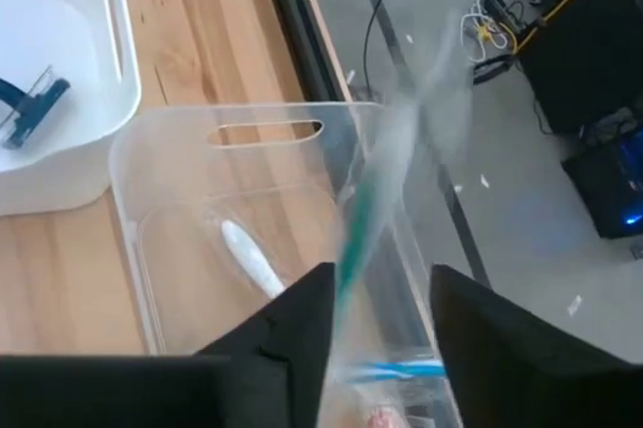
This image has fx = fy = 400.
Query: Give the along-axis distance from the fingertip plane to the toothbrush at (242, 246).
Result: 9.5 cm
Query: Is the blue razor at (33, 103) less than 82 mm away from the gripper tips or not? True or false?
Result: false
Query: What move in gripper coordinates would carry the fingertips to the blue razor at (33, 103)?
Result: left: 15.5 cm, up: 3.9 cm, forward: 8.7 cm
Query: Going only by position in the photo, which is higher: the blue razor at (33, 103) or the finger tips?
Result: the blue razor at (33, 103)
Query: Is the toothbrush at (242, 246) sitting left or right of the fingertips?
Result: left
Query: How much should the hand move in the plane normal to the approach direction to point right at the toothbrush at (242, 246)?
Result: left: 6.9 cm, down: 3.7 cm
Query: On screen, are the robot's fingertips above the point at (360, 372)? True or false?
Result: true
